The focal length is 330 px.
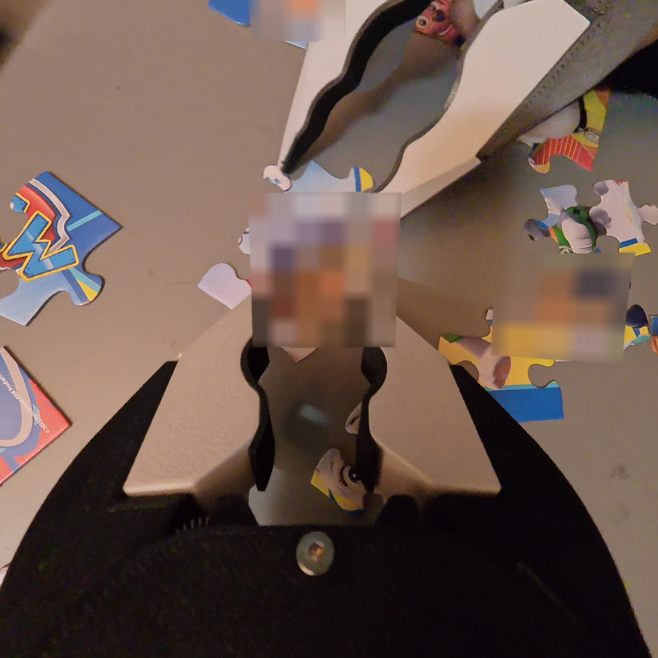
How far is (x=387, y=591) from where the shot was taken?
0.152 ft

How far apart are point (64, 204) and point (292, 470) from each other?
0.520 ft

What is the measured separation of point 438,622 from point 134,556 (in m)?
0.045

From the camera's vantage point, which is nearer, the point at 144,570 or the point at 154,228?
the point at 144,570

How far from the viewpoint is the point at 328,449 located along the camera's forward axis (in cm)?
14.6

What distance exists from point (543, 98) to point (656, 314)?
150 mm

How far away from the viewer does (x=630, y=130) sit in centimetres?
20.2

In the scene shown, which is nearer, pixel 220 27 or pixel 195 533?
pixel 195 533

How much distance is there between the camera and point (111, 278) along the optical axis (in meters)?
0.145

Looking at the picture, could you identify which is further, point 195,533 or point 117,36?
point 117,36

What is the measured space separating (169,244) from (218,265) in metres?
0.024

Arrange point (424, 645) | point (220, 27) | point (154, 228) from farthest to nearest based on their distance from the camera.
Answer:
1. point (220, 27)
2. point (154, 228)
3. point (424, 645)

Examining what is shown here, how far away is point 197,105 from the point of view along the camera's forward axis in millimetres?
165

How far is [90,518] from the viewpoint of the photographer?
57 millimetres

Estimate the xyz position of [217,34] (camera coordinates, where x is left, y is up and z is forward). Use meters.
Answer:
(0.060, 0.157, 0.174)

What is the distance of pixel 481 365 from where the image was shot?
163mm

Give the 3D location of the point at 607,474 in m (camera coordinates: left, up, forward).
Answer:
(-0.135, -0.071, 0.163)

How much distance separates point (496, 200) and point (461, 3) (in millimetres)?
86

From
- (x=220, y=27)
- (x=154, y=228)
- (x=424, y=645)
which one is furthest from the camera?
(x=220, y=27)

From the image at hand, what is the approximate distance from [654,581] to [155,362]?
250 millimetres

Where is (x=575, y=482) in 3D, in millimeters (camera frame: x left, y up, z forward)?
(-117, -73, 160)

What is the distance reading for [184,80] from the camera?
0.546 feet

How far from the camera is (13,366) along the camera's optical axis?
13.3 centimetres
